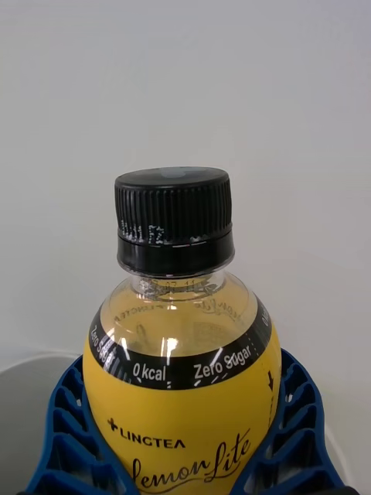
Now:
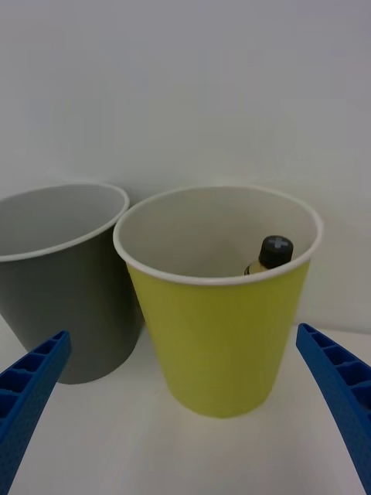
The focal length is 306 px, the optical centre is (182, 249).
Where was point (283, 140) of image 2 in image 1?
[292, 334]
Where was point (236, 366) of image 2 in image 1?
out of view
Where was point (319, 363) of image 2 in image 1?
on the gripper
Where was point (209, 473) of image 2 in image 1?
out of view
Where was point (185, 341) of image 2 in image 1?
out of view
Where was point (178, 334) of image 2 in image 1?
out of view
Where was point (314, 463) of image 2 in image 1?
out of view
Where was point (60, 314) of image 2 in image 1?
out of view
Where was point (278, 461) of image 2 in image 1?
out of view
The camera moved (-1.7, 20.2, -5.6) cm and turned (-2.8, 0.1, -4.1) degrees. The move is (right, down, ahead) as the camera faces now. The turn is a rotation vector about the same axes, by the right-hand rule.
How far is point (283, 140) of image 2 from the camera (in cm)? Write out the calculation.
Match in image 1: (292, 334)
Lens distortion: small
Corrected for the turn = (292, 334) rotated by (2.8, -0.1, 4.1) degrees = (284, 326)
Disparity in y = 326 - 140 = 186 px
Pixels from centre = 326 - 249 = 77 px
Depth = (focal length * move down - pixels from centre * move ahead) / disparity = (306 * 20.2 - 77 * (-5.6)) / 186 = (6181.2 - (-431.2)) / 186 = 6612.4 / 186 = 35.6 cm
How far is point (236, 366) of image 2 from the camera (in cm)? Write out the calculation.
Match in image 1: out of view, so can't triangulate
Depth: about 30.5 cm
